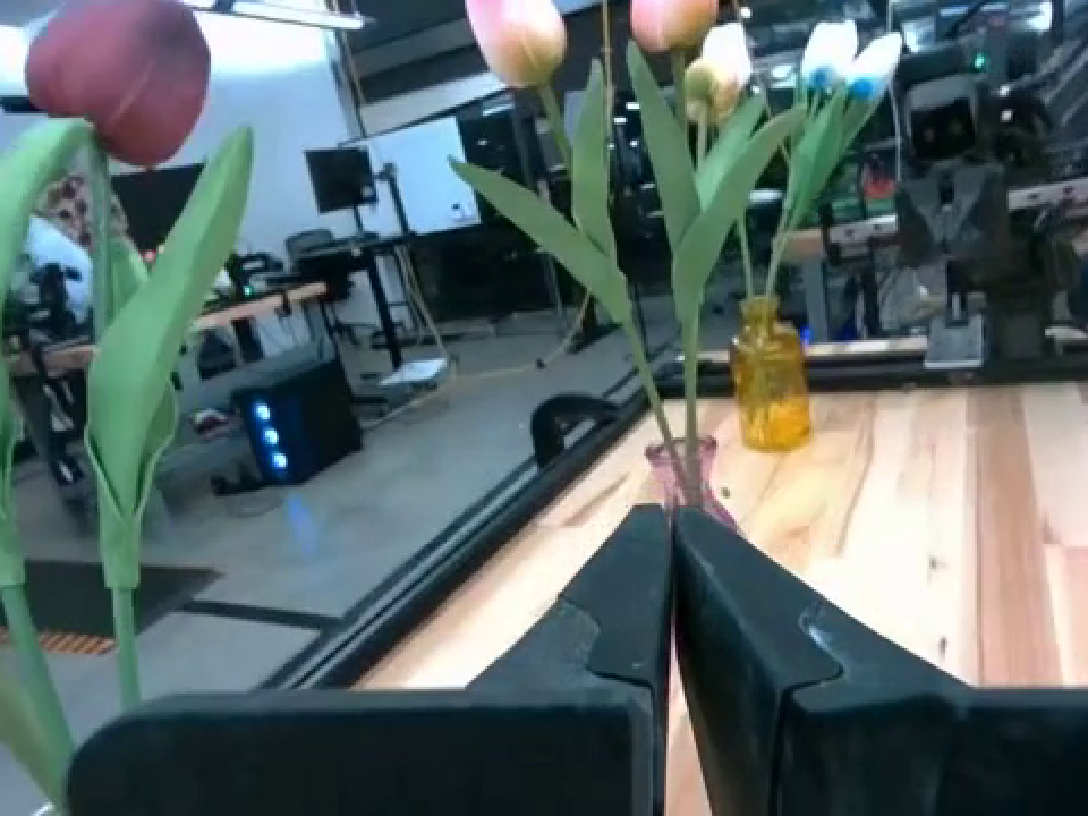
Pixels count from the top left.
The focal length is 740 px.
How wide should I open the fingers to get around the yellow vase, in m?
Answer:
0.062
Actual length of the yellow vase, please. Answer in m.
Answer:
0.133
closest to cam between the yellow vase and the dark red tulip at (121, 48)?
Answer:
dark red tulip
